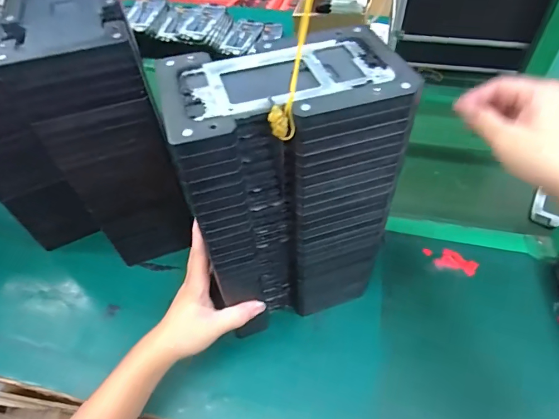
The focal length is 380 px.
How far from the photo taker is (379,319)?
493 millimetres

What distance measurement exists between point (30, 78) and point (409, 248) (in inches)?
19.60

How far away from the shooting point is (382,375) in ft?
1.487

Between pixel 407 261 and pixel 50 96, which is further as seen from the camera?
pixel 407 261

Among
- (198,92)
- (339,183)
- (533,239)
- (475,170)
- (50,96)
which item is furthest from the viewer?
(475,170)

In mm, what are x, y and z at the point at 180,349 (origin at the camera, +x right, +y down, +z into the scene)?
(-107, 152, 412)

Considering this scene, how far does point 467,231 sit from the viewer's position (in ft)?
1.907

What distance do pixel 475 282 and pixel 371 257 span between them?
0.187m

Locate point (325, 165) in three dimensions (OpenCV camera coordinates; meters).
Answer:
(0.037, -0.035, 0.299)

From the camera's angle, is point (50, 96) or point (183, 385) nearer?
point (50, 96)

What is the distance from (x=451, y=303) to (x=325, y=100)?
36.5 cm

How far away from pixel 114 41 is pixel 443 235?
0.501 metres

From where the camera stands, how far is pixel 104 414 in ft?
1.237

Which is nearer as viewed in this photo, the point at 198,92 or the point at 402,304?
the point at 198,92

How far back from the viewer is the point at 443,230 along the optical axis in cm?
58.4

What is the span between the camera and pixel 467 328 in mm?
469

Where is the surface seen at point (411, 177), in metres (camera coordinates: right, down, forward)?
(0.247, -0.060, 0.697)

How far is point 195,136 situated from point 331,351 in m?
0.347

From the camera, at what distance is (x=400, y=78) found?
0.278 metres

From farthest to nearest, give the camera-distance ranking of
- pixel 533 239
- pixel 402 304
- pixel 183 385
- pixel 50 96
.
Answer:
pixel 533 239, pixel 402 304, pixel 183 385, pixel 50 96

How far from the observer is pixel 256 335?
47.4 centimetres

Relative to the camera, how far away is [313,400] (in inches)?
17.48
